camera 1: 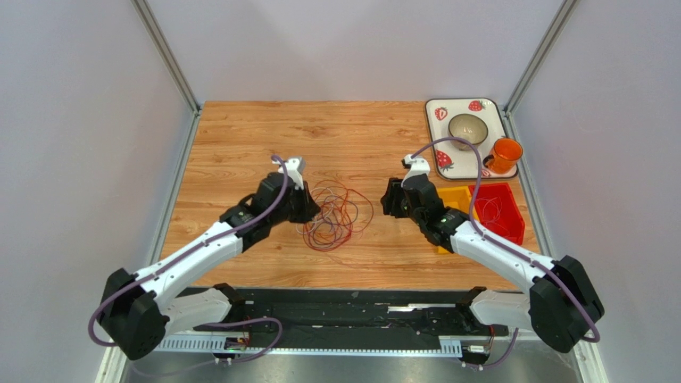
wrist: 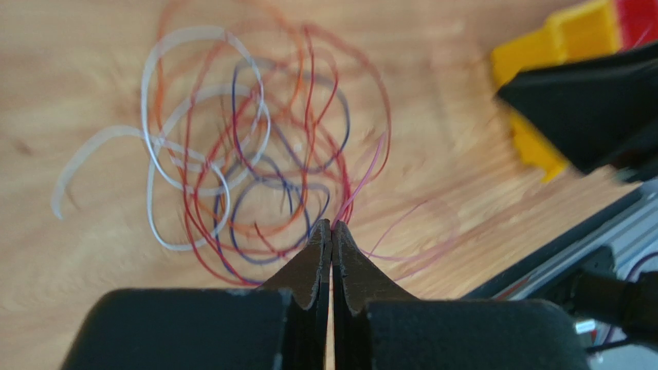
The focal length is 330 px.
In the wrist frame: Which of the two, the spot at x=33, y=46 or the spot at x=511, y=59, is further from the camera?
the spot at x=511, y=59
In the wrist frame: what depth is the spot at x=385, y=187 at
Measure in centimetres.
about 33.3 centimetres
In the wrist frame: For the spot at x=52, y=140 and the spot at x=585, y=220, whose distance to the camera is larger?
the spot at x=585, y=220
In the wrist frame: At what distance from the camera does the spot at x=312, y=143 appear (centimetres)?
about 29.9 centimetres
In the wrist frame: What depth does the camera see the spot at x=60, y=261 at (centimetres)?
about 22.1 centimetres
